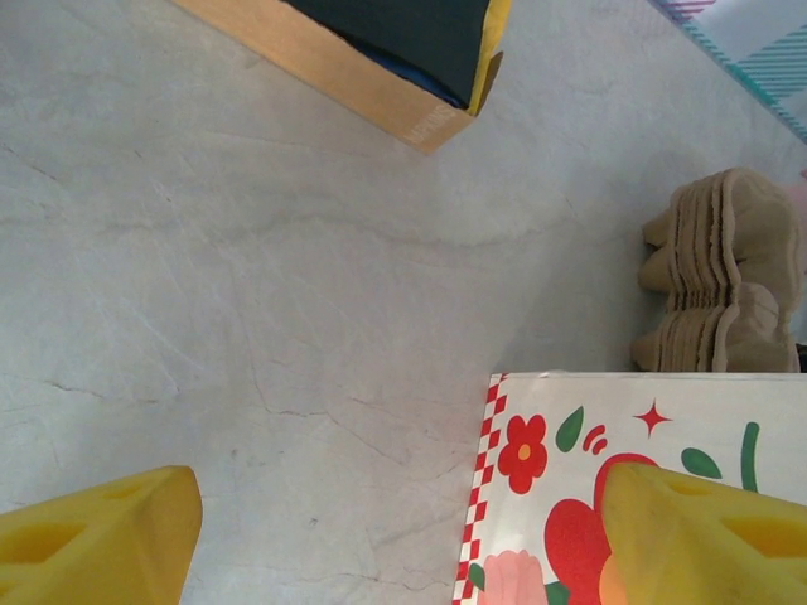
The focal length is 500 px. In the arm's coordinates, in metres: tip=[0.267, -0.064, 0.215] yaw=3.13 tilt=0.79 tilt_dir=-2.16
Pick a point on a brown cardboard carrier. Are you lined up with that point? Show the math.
Brown cardboard carrier: at (267, 25)
Going straight down, the gripper lands at: (219, 430)
Gap right in the image ≈ 0.005 m
Gap up in the image ≈ 0.217 m
Image right, in the arm's axes = (cos(yaw), sin(yaw)) = (cos(3.13), sin(3.13)) = (-1.000, 0.012)
Image up, in the arm's axes = (-sin(yaw), cos(yaw)) = (-0.012, -1.000)
Move = gap right × image right + gap up × image up = 0.005 × (-1.000, 0.012) + 0.217 × (-0.012, -1.000) = (-0.008, -0.217) m
Goal = tip + move = (0.267, -0.064) + (-0.008, -0.217) = (0.259, -0.281) m
Length of the move = √((-0.008)² + (-0.217)²) = 0.217 m
Lined up (within 0.02 m)? 0.217 ≥ 0.02, so no
